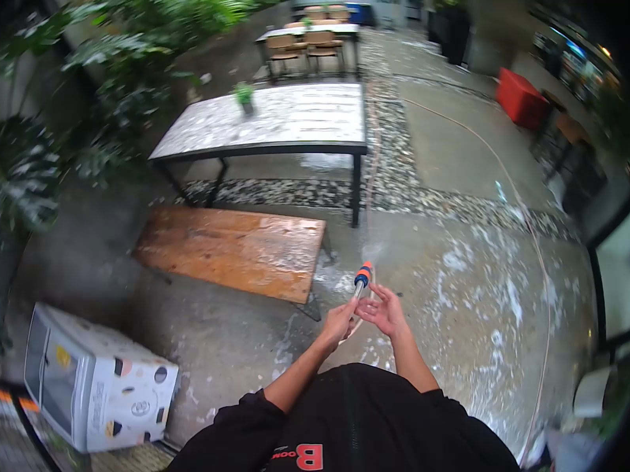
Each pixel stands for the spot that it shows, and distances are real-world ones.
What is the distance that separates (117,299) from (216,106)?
156.1cm

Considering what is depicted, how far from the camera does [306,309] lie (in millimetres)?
1240

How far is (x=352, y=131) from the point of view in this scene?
3.183 feet

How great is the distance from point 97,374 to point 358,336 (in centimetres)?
135.6

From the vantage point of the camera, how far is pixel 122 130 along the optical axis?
0.993 metres

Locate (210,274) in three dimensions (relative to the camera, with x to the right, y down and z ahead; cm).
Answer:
(-47.5, 17.3, 101.7)

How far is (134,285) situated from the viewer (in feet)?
4.699

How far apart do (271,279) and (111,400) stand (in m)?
1.015

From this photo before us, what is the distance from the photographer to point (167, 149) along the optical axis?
3.717 ft

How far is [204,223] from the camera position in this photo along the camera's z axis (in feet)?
3.930

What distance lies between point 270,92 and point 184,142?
1.943ft

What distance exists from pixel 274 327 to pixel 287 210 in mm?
839

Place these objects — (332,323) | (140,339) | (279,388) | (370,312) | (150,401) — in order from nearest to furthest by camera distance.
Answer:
1. (279,388)
2. (332,323)
3. (370,312)
4. (150,401)
5. (140,339)

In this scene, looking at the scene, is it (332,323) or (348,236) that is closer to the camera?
(332,323)

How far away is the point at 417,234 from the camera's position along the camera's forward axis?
1.542 meters

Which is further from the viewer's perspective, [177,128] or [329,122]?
[177,128]

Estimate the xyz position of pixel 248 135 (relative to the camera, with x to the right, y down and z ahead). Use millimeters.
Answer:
(-308, -491, 1066)

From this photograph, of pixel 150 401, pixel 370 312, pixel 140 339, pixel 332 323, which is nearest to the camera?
pixel 332 323

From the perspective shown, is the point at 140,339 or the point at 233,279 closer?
the point at 233,279

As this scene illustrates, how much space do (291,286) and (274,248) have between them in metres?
0.215

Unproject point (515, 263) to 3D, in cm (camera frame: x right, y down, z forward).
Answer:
(148.2, 17.6, 131.1)

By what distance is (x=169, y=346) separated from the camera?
4.241ft

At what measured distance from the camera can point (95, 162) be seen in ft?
2.504
